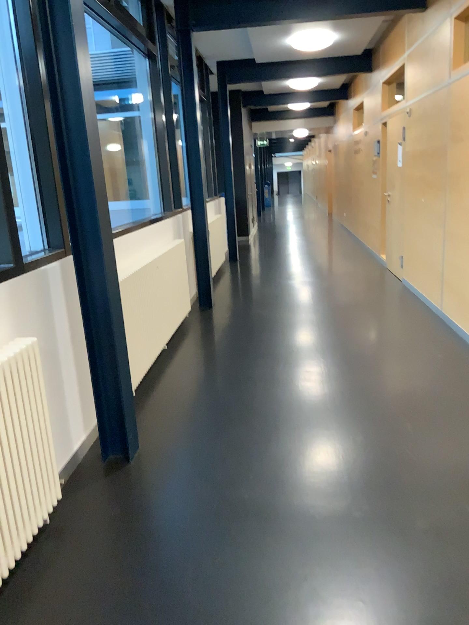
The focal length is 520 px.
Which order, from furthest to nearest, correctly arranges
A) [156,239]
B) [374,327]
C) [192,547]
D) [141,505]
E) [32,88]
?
[374,327] > [156,239] > [32,88] > [141,505] > [192,547]

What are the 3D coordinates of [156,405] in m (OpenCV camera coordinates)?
(-0.50, 0.65, 3.39)

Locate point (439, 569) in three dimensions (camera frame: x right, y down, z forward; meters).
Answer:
(0.75, 0.95, 1.88)

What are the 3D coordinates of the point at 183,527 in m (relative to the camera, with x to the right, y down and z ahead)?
(-0.21, 0.93, 2.18)

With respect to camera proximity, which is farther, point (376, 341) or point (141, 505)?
point (376, 341)

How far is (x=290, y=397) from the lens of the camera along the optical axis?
3.39 m

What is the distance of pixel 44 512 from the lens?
2.11 metres

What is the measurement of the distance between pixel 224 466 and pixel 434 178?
11.5 feet

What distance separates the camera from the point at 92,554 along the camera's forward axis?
2.05 meters

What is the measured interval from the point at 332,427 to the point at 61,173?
1991 millimetres

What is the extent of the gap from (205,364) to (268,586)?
7.66ft

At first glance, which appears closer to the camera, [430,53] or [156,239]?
[156,239]

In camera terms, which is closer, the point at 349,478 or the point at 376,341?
the point at 349,478

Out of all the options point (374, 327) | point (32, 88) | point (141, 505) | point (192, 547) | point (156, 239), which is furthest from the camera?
point (374, 327)

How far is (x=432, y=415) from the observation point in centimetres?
303

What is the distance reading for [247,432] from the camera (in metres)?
2.97

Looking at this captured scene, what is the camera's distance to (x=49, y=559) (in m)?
2.02

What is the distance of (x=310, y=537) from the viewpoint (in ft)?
6.80

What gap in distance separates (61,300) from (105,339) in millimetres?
298

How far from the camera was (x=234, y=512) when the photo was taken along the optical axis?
88.9 inches

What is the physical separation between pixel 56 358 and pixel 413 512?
177 cm

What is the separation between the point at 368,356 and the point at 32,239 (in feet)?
8.46

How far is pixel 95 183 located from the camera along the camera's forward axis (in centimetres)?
242
